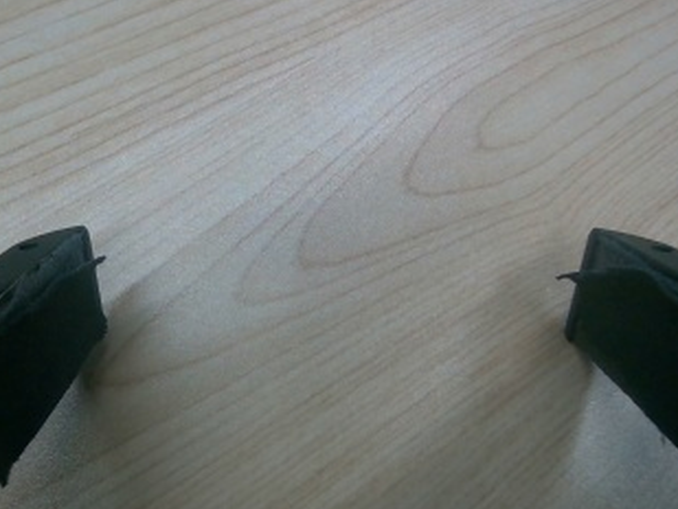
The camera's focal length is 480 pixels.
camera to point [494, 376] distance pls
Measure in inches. 3.9 inches
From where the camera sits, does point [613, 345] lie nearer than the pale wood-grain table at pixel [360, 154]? yes
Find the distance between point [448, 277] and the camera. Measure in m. 0.104 meters
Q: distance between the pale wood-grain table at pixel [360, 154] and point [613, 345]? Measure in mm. 63 millimeters
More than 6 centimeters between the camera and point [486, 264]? yes
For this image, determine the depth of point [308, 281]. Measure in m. 0.100 meters
